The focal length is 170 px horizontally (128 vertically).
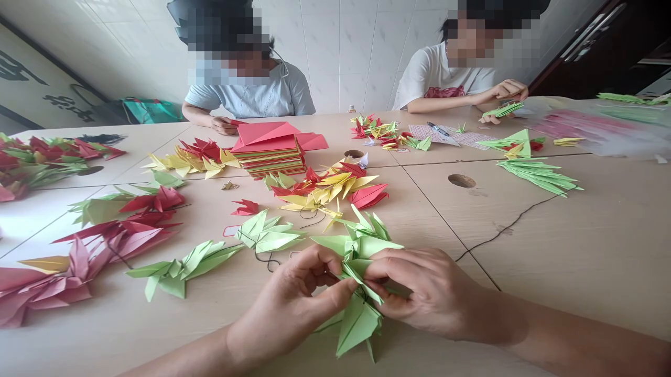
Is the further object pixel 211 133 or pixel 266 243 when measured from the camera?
pixel 211 133

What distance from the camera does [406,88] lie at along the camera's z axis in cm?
72.3

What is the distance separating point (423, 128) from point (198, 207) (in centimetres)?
73.4

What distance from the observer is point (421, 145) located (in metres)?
0.463

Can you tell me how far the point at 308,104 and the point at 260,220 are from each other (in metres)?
0.770

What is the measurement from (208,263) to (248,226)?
79 mm

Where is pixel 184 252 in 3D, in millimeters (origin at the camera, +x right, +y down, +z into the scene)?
(-229, 131, 259)

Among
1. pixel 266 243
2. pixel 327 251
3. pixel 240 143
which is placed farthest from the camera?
pixel 240 143

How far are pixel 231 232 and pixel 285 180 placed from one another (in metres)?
0.161

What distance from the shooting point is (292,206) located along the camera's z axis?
0.296m

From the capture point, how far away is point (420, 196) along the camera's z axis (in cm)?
33.1

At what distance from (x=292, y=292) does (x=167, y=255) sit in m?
0.245

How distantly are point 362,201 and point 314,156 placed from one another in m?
0.243

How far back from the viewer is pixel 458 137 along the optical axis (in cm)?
53.4

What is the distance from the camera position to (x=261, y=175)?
0.395 metres

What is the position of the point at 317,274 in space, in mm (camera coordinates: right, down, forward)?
(-14, 126, 184)

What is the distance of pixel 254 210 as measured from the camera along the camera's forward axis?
0.994 feet

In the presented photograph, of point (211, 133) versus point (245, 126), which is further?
point (211, 133)

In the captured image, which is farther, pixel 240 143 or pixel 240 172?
pixel 240 172

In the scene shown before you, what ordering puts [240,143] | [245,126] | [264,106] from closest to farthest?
1. [240,143]
2. [245,126]
3. [264,106]

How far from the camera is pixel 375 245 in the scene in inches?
7.33

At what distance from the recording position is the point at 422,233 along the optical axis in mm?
264

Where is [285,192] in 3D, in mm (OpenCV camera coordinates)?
(-88, 7, 328)
